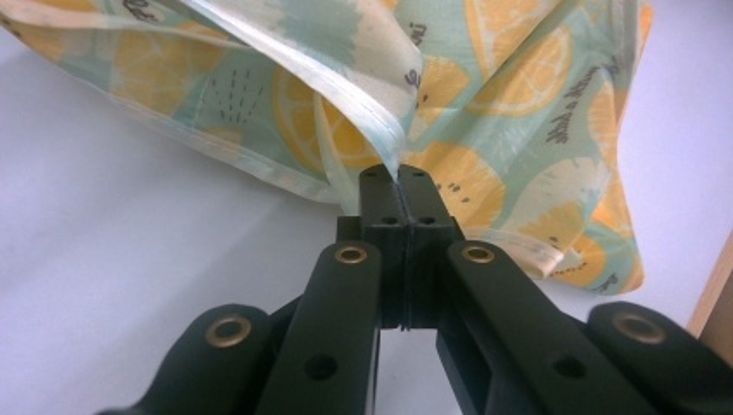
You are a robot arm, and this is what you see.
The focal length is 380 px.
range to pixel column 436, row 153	147 millimeters
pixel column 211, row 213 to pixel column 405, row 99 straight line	81 millimeters
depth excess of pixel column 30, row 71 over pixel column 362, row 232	52 millimeters
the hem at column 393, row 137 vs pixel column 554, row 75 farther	Pixel column 554, row 75
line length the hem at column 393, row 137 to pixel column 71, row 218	114 millimeters
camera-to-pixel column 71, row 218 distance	128 millimeters
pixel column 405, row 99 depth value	121 millimeters
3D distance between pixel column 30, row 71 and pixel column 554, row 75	206 millimeters
